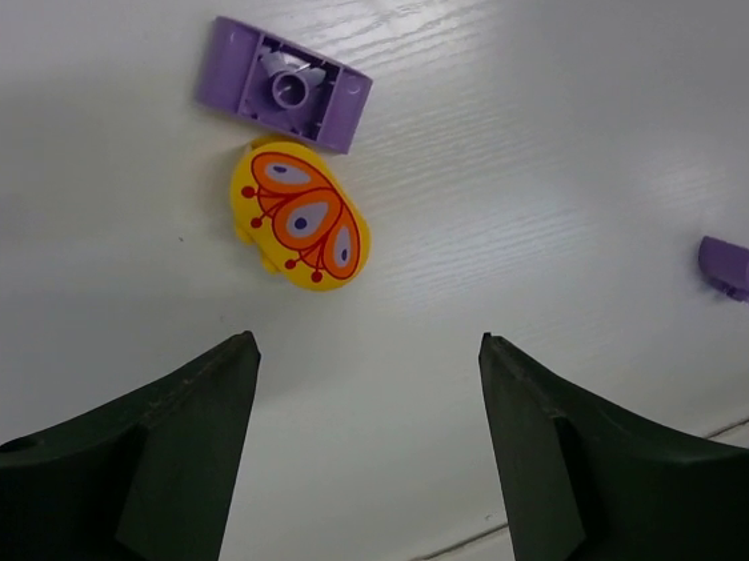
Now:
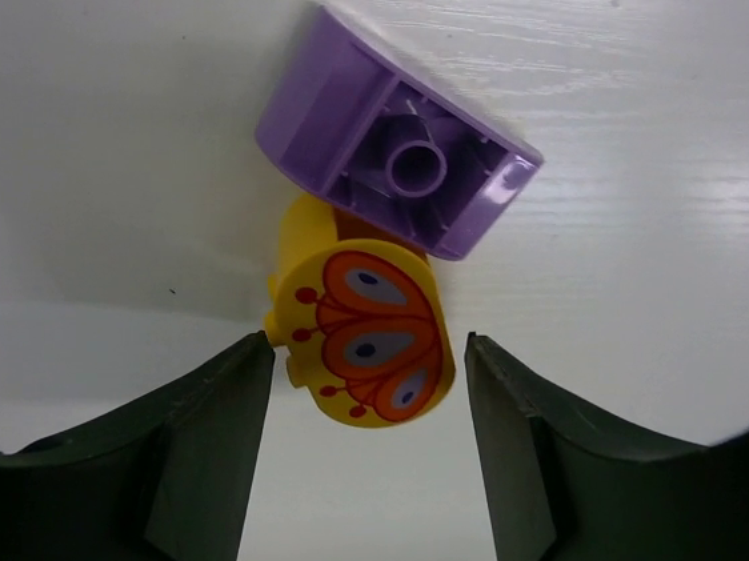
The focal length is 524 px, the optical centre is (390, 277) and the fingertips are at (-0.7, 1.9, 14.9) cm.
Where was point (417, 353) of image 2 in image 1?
[335, 216]
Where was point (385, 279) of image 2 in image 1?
[290, 166]
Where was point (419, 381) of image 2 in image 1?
[346, 239]
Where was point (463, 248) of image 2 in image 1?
[341, 141]
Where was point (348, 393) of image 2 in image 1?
[304, 262]
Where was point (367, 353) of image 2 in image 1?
[302, 225]
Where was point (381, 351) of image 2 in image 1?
[311, 221]
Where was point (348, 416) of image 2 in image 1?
[312, 282]
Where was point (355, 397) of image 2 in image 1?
[309, 264]
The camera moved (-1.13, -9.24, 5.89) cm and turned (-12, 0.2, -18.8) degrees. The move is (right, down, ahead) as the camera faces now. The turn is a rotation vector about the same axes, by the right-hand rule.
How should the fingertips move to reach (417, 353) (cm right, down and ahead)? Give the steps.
Same point in image 1: (335, 216)
Lens distortion: small
With the camera's turn undone = (335, 216) rotated by (12, -0.2, 18.8) degrees = (373, 86)
Parallax in y = 86 − 353 = -267 px
Pixels from centre = 86 − 277 = -191 px
Depth = (focal length × move down − pixels from centre × move ahead) ÷ parallax = (524 × (-9.24) − (-191) × 5.89) ÷ (-267) = (-4841.76 − (-1124.99)) ÷ (-267) = -3716.77 ÷ (-267) = 13.9 cm
Right of the camera = (x − centre x) × depth ÷ focal length = (417 − 390) × 13.9 ÷ 524 = 0.7 cm
Down from the camera = (y − centre y) × depth ÷ focal length = (353 − 277) × 13.9 ÷ 524 = 2.0 cm
From the fingertips = (right, down, depth) − fingertips = (0.7, 2.0, 13.9) − (-0.7, 1.9, 14.9) = (1.4, 0.1, -1.0) cm
If I closed now, would that point be between the fingertips? yes
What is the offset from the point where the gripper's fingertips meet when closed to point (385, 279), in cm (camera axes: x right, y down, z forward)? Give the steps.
Same point in image 1: (290, 166)
Lens distortion: small
With the camera's turn undone = (290, 166) rotated by (12, -0.2, 18.8) degrees = (344, 16)
Parallax in y = 16 − 279 = -263 px
Pixels from centre = 16 − 277 = -261 px
Depth = (focal length × move down − pixels from centre × move ahead) ÷ parallax = (524 × (-9.24) − (-261) × 5.89) ÷ (-263) = (-4841.76 − (-1537.29)) ÷ (-263) = -3304.47 ÷ (-263) = 12.6 cm
Right of the camera = (x − centre x) × depth ÷ focal length = (385 − 390) × 12.6 ÷ 524 = -0.1 cm
Down from the camera = (y − centre y) × depth ÷ focal length = (279 − 277) × 12.6 ÷ 524 = 0.0 cm
From the fingertips = (right, down, depth) − fingertips = (-0.1, 0.0, 12.6) − (-0.7, 1.9, 14.9) = (0.6, -1.9, -2.3) cm
If I closed now, would that point be between the fingertips? no
